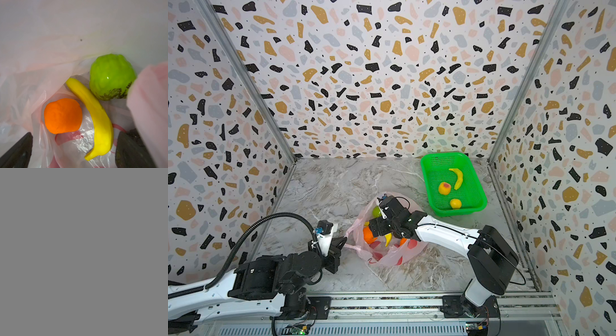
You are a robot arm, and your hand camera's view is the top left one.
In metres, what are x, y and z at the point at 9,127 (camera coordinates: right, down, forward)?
(-0.201, 0.110, 0.236)

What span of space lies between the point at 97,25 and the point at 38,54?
17.9cm

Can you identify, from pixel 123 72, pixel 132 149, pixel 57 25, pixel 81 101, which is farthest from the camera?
pixel 57 25

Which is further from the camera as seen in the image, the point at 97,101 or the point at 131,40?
the point at 131,40

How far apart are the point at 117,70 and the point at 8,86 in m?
0.314

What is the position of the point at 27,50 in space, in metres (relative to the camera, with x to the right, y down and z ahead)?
(-0.181, -0.102, 0.284)

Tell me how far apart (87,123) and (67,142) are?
58 millimetres

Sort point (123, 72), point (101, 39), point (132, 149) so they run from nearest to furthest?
point (132, 149) → point (123, 72) → point (101, 39)

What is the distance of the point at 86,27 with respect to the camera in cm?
25.0

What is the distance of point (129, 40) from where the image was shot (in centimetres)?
21.7

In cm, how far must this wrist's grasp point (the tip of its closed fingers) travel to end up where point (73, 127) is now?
7.5

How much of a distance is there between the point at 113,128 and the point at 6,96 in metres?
0.301

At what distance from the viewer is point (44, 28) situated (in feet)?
0.940

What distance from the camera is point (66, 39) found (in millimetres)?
257

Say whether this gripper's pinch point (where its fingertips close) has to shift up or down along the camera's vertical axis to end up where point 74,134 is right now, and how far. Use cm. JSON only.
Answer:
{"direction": "down", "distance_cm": 5.2}

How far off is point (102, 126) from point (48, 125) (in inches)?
3.65

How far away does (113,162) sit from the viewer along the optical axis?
17.7cm

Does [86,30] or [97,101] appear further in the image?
[86,30]

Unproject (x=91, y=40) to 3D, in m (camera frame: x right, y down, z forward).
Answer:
(0.018, -0.103, 0.238)

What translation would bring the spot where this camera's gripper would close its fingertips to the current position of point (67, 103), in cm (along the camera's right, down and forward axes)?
(-1.9, -1.7, 7.0)

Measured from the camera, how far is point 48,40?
0.272 metres

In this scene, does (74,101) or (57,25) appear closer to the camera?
(74,101)

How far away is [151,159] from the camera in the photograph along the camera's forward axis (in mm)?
65

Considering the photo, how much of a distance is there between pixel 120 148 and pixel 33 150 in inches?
7.30

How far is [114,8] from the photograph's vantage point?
0.798ft

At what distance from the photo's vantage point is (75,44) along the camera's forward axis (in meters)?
0.246

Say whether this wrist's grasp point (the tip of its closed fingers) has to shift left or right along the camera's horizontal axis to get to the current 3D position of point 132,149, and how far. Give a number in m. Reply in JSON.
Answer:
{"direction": "right", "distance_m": 0.047}
